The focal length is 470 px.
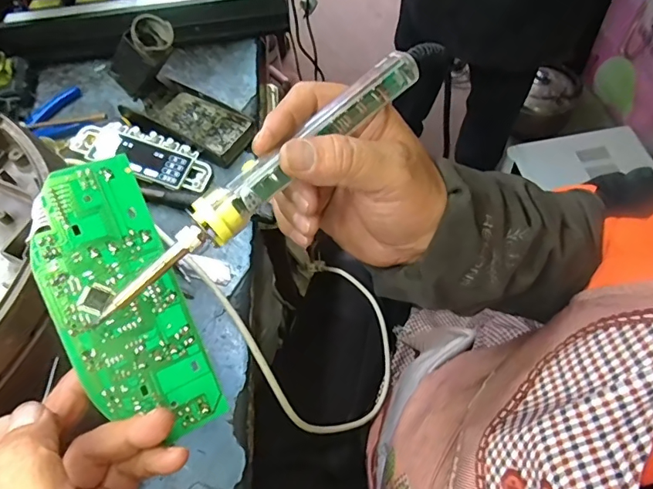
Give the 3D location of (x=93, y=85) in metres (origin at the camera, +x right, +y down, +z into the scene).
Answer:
(-0.327, -0.224, 0.667)

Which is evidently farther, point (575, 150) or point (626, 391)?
point (575, 150)

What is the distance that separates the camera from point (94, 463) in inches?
9.23

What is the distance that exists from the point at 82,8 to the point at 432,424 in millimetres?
697

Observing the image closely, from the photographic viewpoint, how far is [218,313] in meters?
0.458

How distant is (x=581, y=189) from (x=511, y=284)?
137 mm

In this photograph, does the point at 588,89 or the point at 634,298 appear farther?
the point at 588,89

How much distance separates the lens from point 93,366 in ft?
0.806

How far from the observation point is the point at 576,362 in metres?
0.262

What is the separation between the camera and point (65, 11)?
662 millimetres

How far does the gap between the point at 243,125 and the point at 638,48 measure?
1.568 metres

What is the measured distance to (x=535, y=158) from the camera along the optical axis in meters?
1.259

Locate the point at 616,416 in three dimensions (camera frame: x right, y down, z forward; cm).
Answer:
(12.8, 7.6, 21.0)

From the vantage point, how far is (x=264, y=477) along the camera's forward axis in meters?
0.492

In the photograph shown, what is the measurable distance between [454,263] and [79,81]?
2.058 feet

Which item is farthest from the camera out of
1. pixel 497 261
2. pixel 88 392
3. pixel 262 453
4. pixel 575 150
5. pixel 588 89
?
pixel 588 89

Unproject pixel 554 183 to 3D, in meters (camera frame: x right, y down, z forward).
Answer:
(0.597, -0.161, 1.242)

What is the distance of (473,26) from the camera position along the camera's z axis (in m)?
0.902

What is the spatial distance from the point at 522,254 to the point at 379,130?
0.130 metres

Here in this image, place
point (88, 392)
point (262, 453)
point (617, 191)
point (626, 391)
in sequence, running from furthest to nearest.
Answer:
point (262, 453)
point (617, 191)
point (88, 392)
point (626, 391)

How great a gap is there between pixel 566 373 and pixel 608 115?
174.1cm

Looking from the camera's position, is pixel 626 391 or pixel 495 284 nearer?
pixel 626 391

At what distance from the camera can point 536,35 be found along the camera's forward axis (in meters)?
0.881
